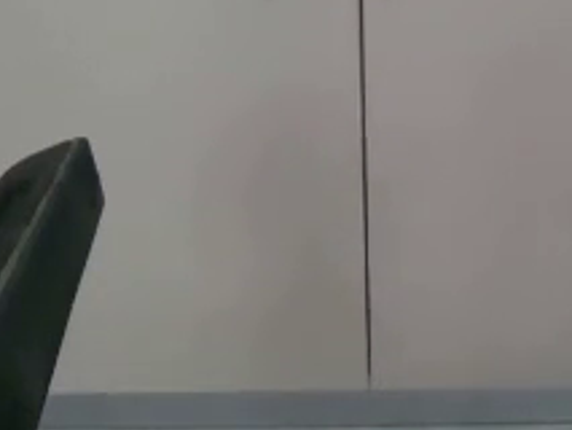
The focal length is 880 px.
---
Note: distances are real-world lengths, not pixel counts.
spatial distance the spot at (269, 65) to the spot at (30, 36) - 6.8 in.
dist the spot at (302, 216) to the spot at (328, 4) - 7.5 in.
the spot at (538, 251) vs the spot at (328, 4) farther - The spot at (538, 251).
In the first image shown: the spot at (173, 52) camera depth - 25.5 in.
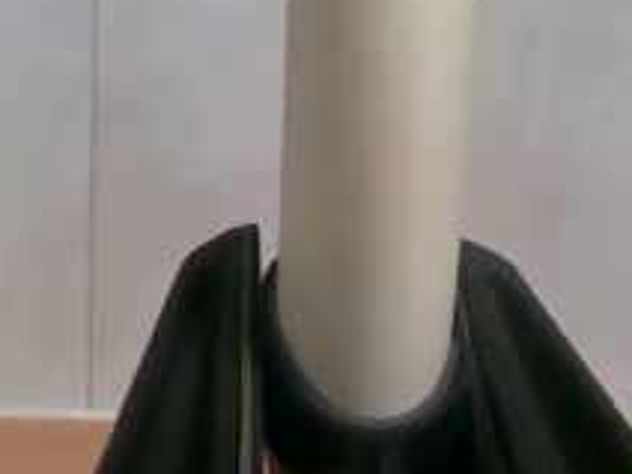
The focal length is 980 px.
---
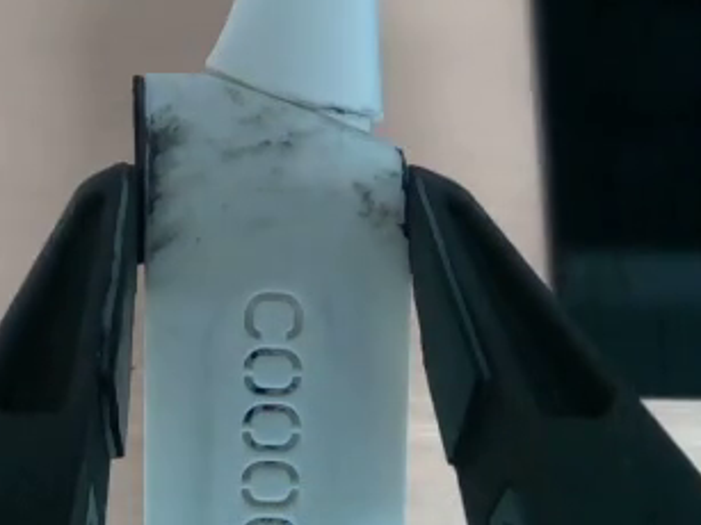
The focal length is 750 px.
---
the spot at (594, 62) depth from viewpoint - 10.7 in.
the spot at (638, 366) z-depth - 10.1 in.
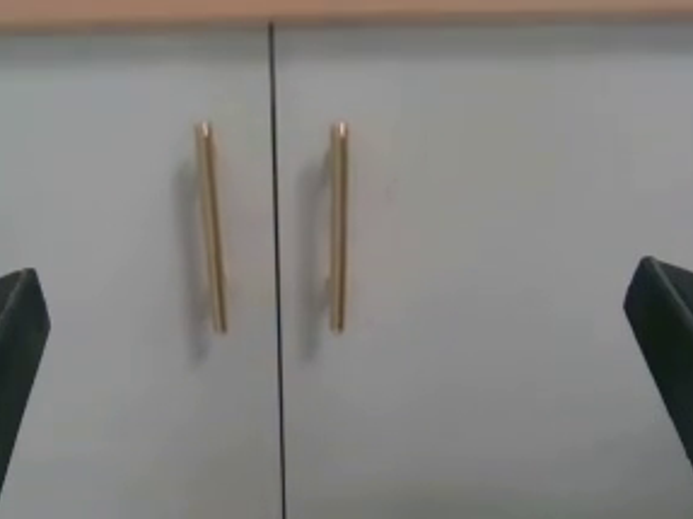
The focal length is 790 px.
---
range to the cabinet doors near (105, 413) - 23.3 in.
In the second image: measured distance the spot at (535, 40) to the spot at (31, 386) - 16.9 in.
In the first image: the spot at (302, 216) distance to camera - 28.9 in.
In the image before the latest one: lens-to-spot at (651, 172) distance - 10.5 in.
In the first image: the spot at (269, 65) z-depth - 25.6 in.
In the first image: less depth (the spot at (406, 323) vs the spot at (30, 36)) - The spot at (30, 36).
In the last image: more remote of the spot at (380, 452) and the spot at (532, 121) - The spot at (380, 452).
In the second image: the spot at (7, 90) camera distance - 23.9 in.
